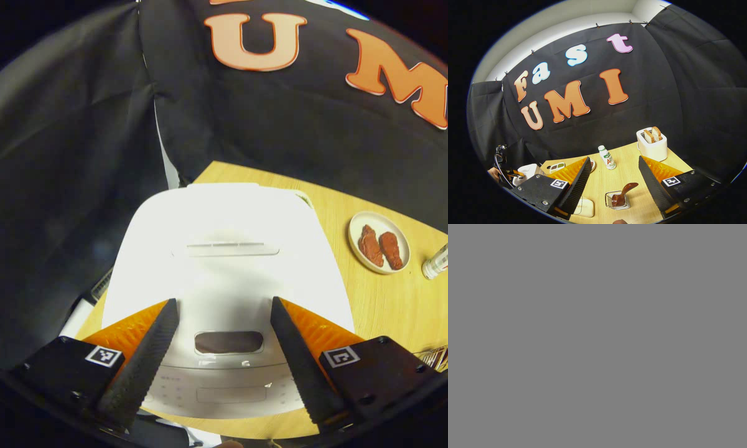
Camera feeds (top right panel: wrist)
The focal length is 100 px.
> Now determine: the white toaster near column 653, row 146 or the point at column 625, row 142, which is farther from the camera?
the point at column 625, row 142
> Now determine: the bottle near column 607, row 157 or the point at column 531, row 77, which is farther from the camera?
the point at column 531, row 77
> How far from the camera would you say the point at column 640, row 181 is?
33.2 centimetres
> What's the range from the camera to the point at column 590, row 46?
73.8 centimetres
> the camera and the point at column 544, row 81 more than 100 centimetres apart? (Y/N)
N
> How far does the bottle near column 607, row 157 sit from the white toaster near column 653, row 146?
25.2 centimetres
